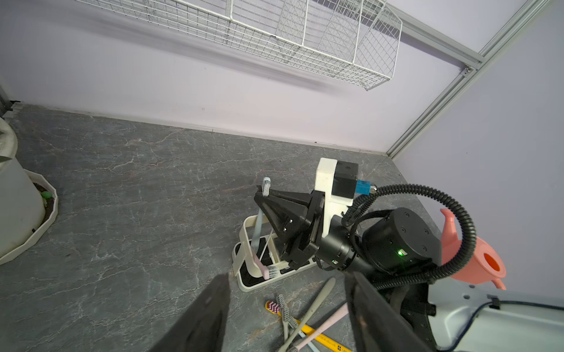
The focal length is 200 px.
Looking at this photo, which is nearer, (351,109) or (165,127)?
(165,127)

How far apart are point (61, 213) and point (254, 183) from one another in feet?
1.138

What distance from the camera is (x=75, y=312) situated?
0.267 metres

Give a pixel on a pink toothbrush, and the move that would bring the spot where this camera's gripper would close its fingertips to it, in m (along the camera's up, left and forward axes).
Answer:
[265,270], offset (-0.077, 0.027, 0.182)

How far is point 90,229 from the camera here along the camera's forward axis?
1.076 feet

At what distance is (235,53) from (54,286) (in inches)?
19.85

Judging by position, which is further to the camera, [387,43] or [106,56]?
[387,43]

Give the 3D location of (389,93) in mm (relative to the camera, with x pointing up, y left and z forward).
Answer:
(250, -352, 663)

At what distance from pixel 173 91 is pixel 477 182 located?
93.4cm

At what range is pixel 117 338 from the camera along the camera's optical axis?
26.6 centimetres

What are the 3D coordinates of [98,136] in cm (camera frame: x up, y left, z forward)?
(7.7, 40.8, 43.4)

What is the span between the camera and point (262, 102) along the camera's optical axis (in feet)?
1.906

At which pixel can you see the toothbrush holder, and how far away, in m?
(243, 235), 0.310 m

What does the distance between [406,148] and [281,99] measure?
1.933 ft

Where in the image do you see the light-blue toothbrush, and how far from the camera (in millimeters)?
(257, 226), 304 millimeters

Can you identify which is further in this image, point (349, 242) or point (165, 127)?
point (165, 127)

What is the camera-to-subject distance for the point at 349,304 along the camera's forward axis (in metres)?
0.096

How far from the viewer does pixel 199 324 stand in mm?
68

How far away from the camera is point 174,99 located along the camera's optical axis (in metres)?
0.514

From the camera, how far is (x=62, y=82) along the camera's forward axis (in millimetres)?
433
